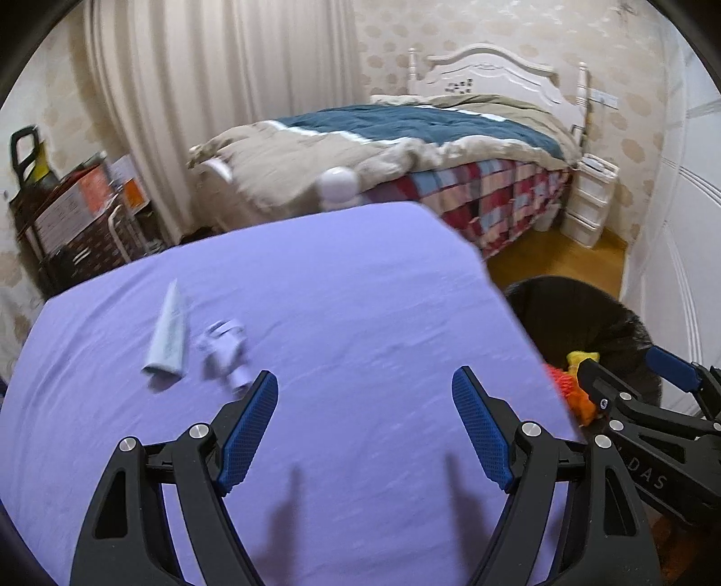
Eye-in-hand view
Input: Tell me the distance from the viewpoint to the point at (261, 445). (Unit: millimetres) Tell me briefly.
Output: 142mm, roughly.
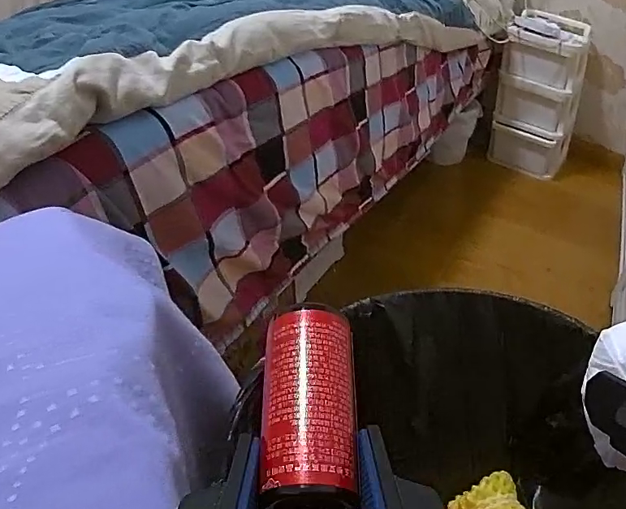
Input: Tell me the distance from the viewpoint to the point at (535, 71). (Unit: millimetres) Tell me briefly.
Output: 1482mm, roughly.
